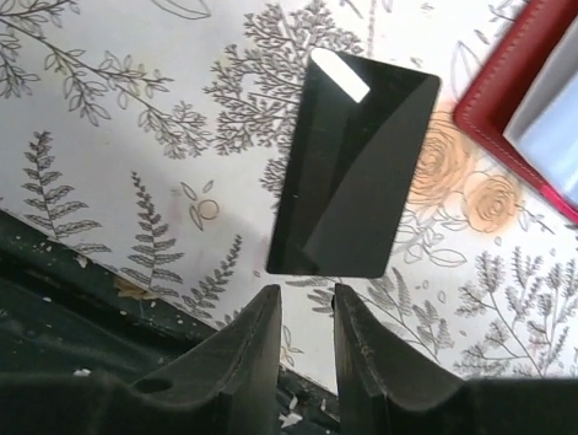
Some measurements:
Checking the point at (142, 277) against the point at (425, 347), the farther from the camera turns out to be the point at (425, 347).
The point at (482, 277) has a depth from the camera of 0.226 m.
Comparing the point at (123, 3) and the point at (419, 146), the smaller distance from the camera belongs to the point at (123, 3).
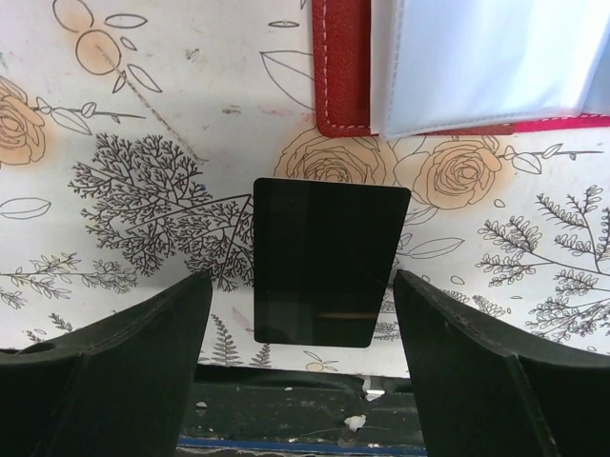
Checking the point at (481, 276) against the point at (218, 194), the farther from the camera turns out to be the point at (481, 276).
The point at (13, 278) has a depth from the camera of 0.152 m.
Comparing the point at (139, 247) and the point at (473, 424), the smaller distance from the camera belongs to the point at (473, 424).
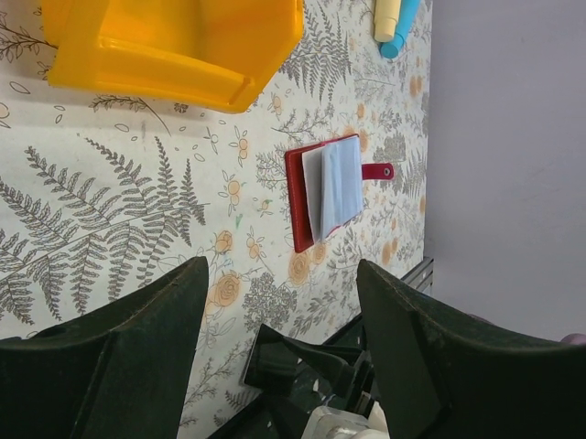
Checking the point at (236, 390) against the point at (414, 61), the farther from the camera turns out to be the point at (414, 61).
The point at (536, 36) has a depth from the camera of 0.658 m.
Comparing the point at (155, 392) and the point at (280, 371), the smaller distance from the camera belongs to the point at (155, 392).
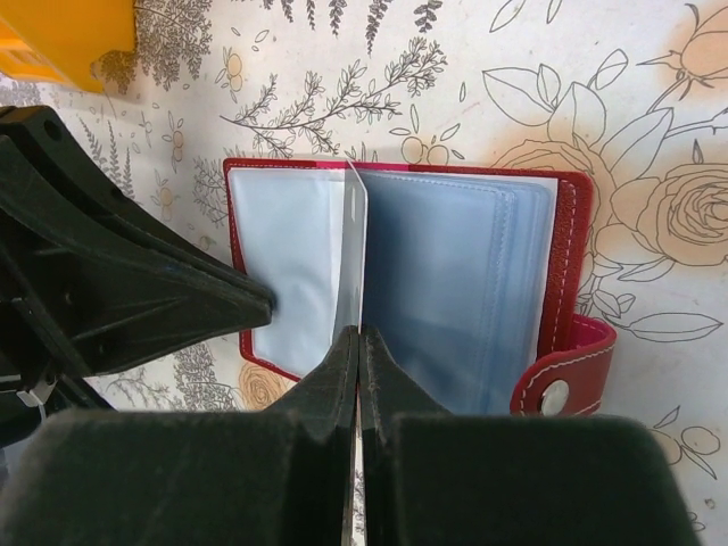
Checking the point at (405, 399) against the point at (10, 415), the farther from the camera turns out to be the point at (10, 415).
The point at (358, 30) has a depth from the camera of 0.162 m.
Comparing the point at (390, 197) and the point at (287, 100), the smaller distance from the camera belongs to the point at (390, 197).
